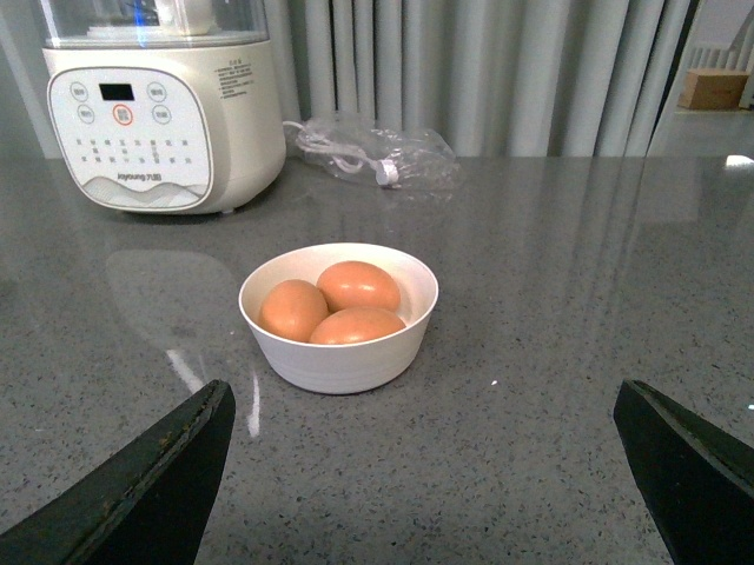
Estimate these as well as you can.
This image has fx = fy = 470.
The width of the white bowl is 4.1 inches.
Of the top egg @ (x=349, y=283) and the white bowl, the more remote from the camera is the top egg.
